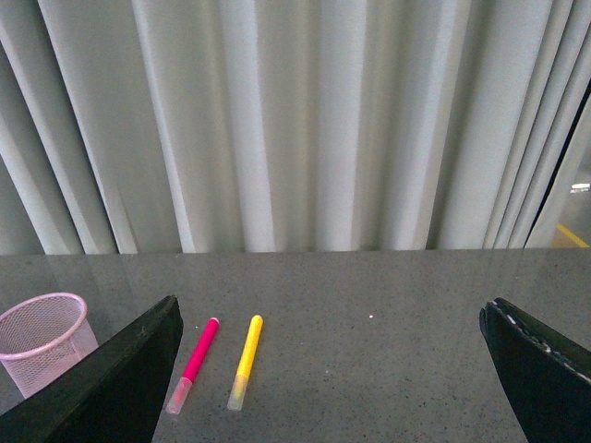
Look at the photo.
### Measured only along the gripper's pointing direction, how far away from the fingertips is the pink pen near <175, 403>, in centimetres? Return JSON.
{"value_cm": 16.5}

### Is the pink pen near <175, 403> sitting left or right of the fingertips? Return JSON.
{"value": "left"}

